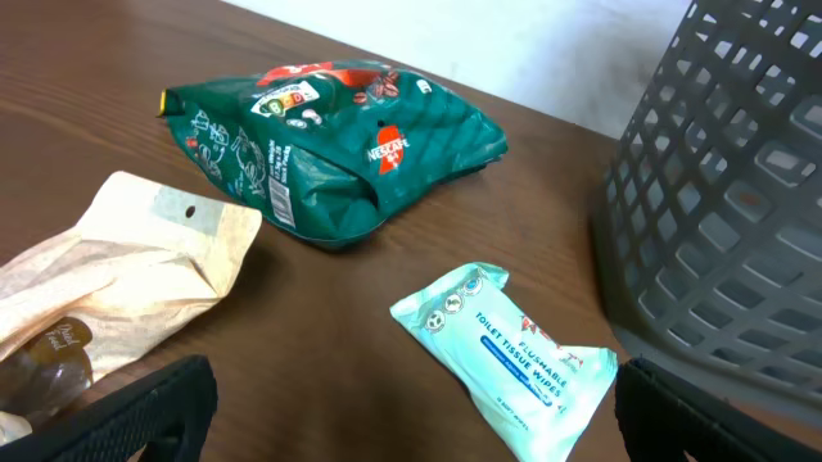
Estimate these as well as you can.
1. In a horizontally mirrored copy of this shot, the beige pouch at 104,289 sits on which side of the light blue wipes packet at 537,383, left or right?
A: left
B: right
B
2. Viewing this photo on a small screen that starts at the top and scrolls down, which of the beige pouch or the light blue wipes packet at 537,383 comes into view last?
A: the beige pouch
B: the light blue wipes packet
B
3. After a horizontal flip of the image, would the light blue wipes packet at 537,383 sit on the right side of the beige pouch?
A: no
B: yes
A
